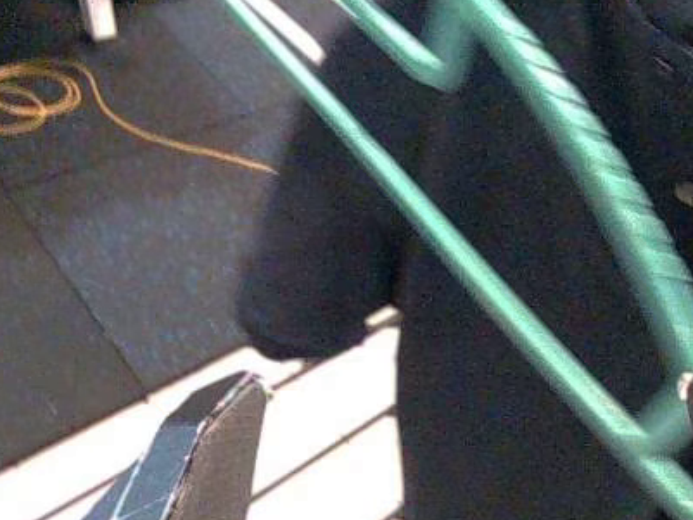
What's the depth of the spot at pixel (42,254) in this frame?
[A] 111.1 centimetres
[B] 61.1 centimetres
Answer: [A]
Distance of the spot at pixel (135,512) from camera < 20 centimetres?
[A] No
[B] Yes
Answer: [B]
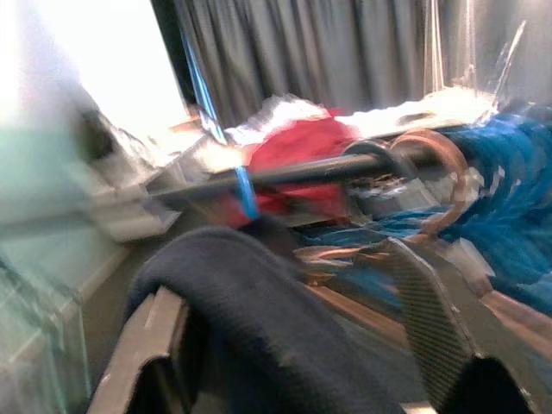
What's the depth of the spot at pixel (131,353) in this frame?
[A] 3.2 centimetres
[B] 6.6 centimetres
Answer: [B]
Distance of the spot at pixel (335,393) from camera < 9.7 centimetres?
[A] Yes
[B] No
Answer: [A]
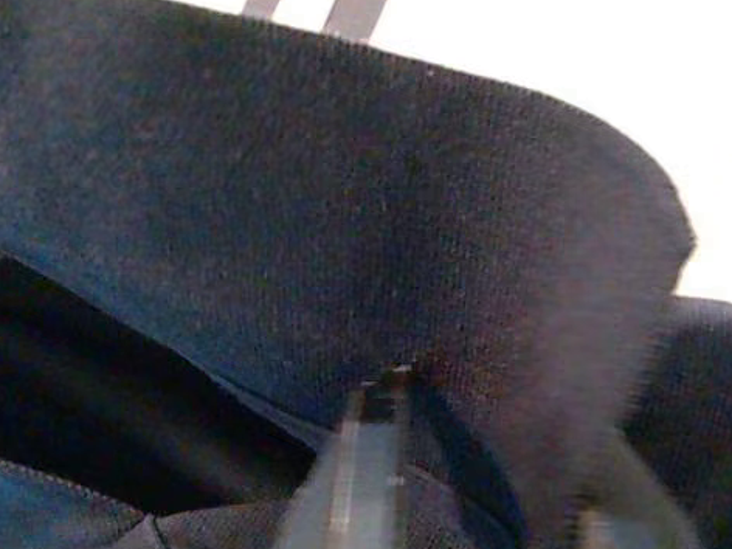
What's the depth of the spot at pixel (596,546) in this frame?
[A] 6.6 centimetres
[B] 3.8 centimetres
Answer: [A]
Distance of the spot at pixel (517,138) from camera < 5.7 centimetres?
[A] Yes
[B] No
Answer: [B]
